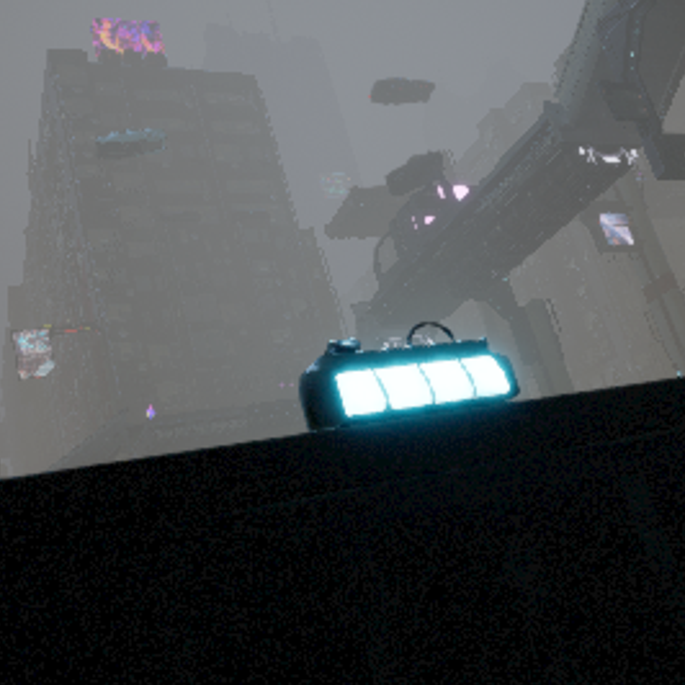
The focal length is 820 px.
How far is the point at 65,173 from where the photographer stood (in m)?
65.4

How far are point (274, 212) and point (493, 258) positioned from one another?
3418 centimetres

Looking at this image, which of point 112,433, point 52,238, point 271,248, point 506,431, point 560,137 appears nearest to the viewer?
point 506,431

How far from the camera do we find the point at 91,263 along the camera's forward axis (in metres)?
60.7

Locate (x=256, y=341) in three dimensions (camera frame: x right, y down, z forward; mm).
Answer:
(-6766, -37, 64955)

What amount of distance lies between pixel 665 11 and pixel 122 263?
41.8 m

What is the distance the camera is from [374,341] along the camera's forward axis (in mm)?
49813

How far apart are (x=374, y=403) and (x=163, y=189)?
6596cm

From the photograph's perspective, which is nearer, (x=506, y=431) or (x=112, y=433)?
(x=506, y=431)

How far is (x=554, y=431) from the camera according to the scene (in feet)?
16.0

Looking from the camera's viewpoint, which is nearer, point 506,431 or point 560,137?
point 506,431

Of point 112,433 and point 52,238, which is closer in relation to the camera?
point 112,433

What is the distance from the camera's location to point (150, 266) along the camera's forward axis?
2525 inches

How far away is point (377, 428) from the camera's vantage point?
4.42 metres

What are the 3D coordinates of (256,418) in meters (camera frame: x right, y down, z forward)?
(-5.30, 4.72, 50.57)

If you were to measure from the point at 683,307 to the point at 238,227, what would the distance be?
3453 cm

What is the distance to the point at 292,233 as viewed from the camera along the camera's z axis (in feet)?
232

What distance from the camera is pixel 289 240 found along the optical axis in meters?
70.3

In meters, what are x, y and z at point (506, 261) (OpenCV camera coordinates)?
(8.03, -3.93, 40.63)

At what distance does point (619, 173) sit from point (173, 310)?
3786cm

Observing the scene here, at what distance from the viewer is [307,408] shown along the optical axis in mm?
4442

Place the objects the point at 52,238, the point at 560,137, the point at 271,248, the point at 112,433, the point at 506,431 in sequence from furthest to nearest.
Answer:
the point at 52,238 > the point at 271,248 > the point at 112,433 > the point at 560,137 > the point at 506,431

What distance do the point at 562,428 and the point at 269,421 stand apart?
153 feet
